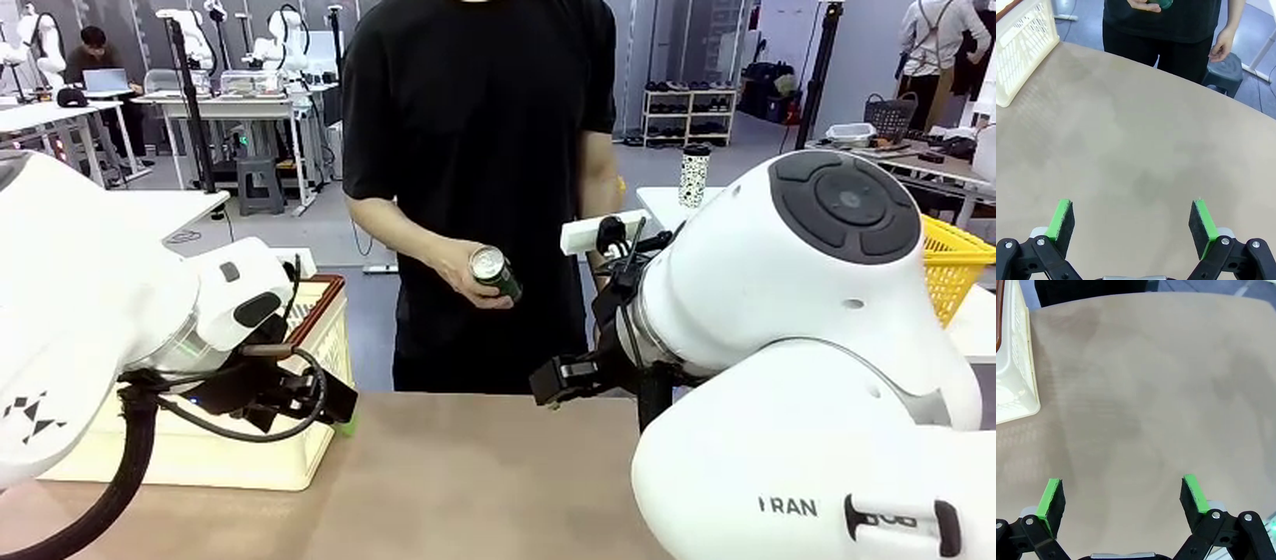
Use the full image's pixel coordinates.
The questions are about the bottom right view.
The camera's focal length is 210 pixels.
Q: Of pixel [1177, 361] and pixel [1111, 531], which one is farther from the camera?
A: Pixel [1177, 361].
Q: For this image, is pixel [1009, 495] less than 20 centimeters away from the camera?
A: No.
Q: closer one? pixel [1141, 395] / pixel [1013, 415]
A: Pixel [1013, 415].
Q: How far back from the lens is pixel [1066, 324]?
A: 39.8 centimeters.
